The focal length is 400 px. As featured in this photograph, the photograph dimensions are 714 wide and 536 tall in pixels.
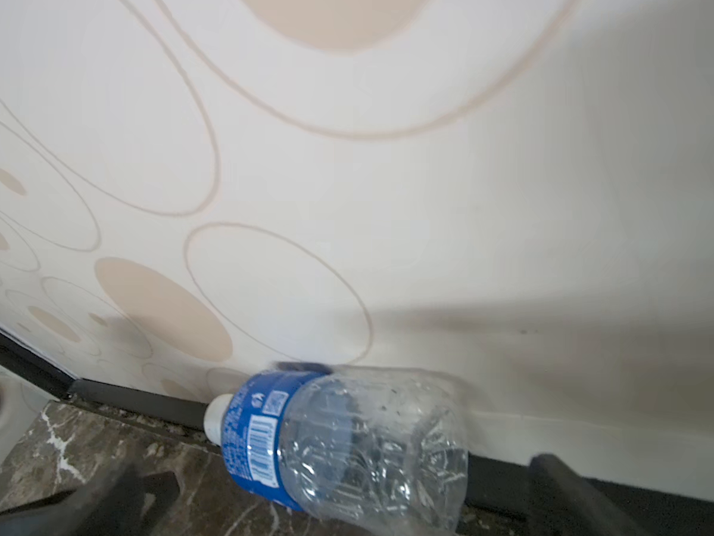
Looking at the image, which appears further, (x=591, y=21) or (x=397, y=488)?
(x=397, y=488)

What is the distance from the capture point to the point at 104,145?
15.2cm

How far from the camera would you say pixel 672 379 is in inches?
5.46

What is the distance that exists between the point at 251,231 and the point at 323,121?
0.068m

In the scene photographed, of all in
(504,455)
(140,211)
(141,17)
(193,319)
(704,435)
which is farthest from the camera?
(193,319)

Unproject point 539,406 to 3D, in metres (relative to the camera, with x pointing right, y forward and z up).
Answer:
(0.077, 0.178, -0.054)

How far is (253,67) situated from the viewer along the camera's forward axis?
10.4 cm

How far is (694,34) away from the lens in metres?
0.071

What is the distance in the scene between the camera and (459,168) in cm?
10.7

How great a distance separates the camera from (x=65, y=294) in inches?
12.30

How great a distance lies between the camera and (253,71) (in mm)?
105

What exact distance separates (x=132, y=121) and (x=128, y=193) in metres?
0.047

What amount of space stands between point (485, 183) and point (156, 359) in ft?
1.096

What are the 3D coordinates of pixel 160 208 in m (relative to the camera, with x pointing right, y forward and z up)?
(-0.089, 0.173, 0.025)

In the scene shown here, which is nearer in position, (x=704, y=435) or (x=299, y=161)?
(x=299, y=161)

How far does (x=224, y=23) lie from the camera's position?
97mm

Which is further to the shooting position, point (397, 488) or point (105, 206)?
point (105, 206)

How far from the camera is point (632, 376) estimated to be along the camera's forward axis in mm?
144

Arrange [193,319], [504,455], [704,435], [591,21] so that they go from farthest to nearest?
[193,319] → [504,455] → [704,435] → [591,21]

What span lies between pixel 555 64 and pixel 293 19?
0.191 ft

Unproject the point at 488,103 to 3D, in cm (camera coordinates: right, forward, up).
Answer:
(3.0, 9.2, 3.5)

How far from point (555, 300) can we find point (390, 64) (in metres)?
0.086

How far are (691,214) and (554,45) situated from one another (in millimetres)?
51
